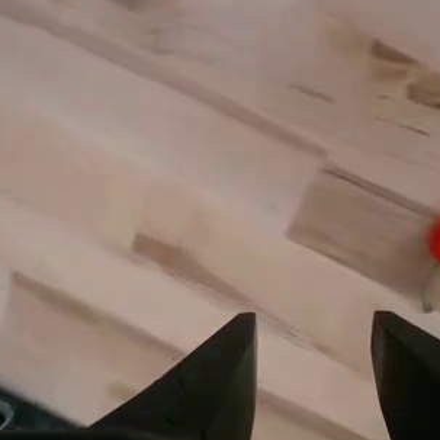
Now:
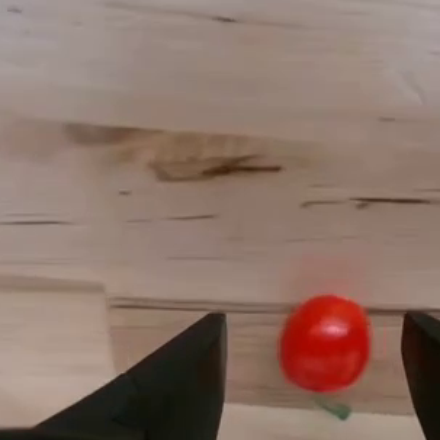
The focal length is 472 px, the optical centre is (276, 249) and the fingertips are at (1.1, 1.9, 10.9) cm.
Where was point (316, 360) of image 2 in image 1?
out of view
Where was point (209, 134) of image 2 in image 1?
out of view
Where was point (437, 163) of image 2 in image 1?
out of view
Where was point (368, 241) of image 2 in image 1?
out of view
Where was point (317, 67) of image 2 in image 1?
out of view
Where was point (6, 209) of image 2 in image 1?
[300, 77]
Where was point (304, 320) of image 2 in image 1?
out of view
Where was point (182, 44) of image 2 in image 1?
out of view
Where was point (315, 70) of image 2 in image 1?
out of view
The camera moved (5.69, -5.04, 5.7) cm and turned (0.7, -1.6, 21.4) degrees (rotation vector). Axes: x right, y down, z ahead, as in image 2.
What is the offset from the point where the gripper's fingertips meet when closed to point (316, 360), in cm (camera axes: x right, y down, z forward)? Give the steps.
In image 1: out of view, so can't triangulate
Estimated depth ~ 12.0 cm
Right of the camera = (x - centre x) * depth / focal length = (316 - 276) * 12.0 / 472 = 1.0 cm
Down from the camera = (y - centre y) * depth / focal length = (360 - 249) * 12.0 / 472 = 2.8 cm
From the fingertips = (right, down, depth) - fingertips = (1.0, 2.8, 12.0) - (1.1, 1.9, 10.9) = (-0.1, 0.9, 1.1) cm
Would the fingertips close on that exact spot? maybe
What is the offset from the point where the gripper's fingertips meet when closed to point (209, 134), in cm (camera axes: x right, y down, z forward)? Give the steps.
In image 1: out of view, so can't triangulate
Estimated depth ~ 10.5 cm
Right of the camera = (x - centre x) * depth / focal length = (209 - 276) * 10.5 / 472 = -1.5 cm
Down from the camera = (y - centre y) * depth / focal length = (134 - 249) * 10.5 / 472 = -2.6 cm
From the fingertips = (right, down, depth) - fingertips = (-1.5, -2.6, 10.5) - (1.1, 1.9, 10.9) = (-2.6, -4.5, -0.4) cm
Would the fingertips close on that exact spot? no
